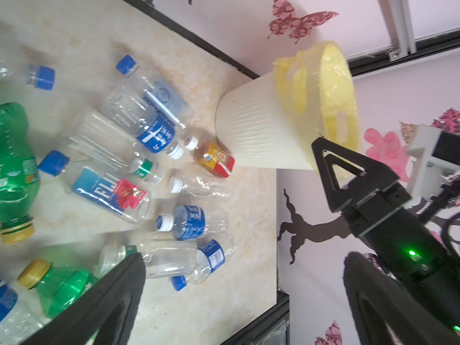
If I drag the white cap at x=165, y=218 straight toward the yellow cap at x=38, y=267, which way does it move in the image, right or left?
left
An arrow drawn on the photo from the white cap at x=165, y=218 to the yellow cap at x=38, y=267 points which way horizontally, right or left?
left
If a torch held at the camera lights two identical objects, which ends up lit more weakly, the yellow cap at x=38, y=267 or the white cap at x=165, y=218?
the white cap
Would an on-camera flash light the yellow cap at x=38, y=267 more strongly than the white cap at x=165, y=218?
yes
